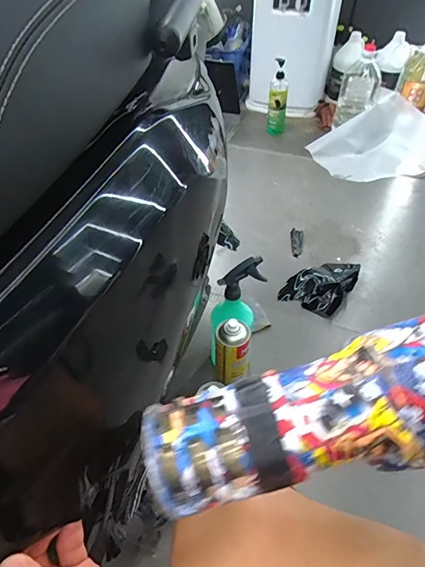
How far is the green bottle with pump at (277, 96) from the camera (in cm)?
167.7
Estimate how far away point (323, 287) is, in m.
1.11
